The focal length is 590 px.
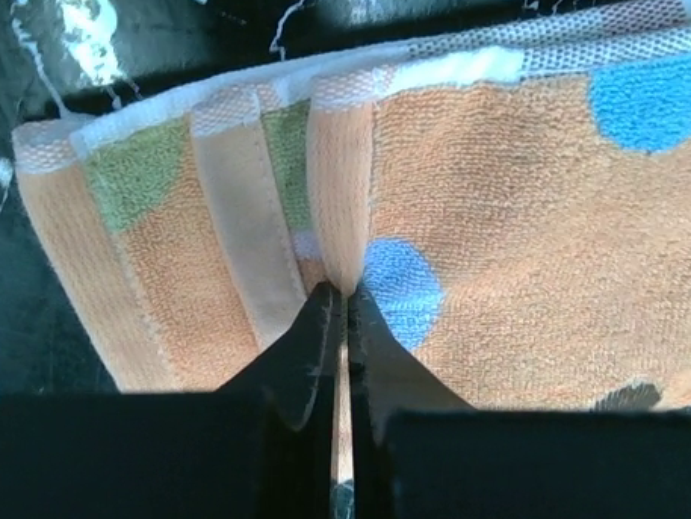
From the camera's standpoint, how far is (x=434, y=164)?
0.13 metres

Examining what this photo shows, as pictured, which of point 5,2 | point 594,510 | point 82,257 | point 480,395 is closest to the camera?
point 594,510

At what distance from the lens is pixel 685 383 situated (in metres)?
0.19

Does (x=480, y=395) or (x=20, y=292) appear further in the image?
(x=480, y=395)

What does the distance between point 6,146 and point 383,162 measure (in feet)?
0.27

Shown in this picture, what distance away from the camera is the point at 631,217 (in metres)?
0.15

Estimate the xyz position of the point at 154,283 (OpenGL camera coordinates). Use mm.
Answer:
(-46, -6, -145)

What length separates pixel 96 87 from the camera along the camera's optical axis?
0.398 feet

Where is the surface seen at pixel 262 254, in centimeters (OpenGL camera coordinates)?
(-2.0, 0.1, -14.3)

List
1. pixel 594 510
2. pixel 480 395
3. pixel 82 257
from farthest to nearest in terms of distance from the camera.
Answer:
pixel 480 395 > pixel 82 257 > pixel 594 510

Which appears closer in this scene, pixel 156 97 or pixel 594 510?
pixel 594 510

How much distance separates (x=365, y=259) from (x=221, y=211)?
36 mm

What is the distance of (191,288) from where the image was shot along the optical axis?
0.481 ft

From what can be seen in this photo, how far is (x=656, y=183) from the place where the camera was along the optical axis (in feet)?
0.47

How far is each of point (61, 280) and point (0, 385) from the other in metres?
0.04

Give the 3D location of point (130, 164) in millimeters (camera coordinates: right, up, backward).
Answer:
(-46, 20, -126)

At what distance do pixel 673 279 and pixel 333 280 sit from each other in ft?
0.32

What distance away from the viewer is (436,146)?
13.0 cm

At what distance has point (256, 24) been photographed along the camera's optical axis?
0.12 m

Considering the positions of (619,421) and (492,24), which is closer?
(619,421)

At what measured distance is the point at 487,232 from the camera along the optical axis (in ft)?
0.47

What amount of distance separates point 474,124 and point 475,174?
1.2cm

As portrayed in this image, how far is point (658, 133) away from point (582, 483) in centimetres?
12.6
